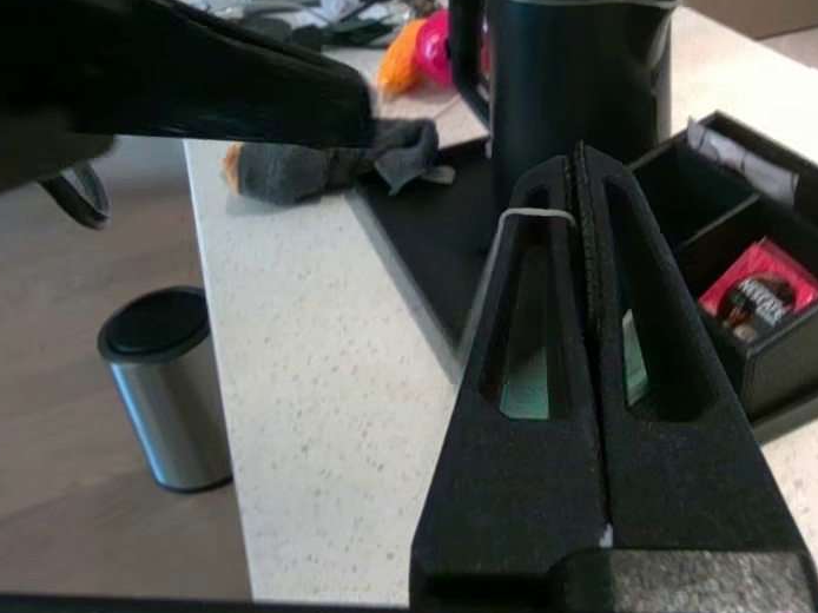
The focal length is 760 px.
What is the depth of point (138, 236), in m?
2.109
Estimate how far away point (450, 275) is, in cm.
52.0
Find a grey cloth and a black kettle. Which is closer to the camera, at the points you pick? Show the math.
Grey cloth: pixel (287, 173), depth ≈ 60.6 cm
Black kettle: pixel (574, 0), depth ≈ 43.8 cm
Depths: 43.8 < 60.6
Closer to the camera: black kettle
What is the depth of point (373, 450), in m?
0.409
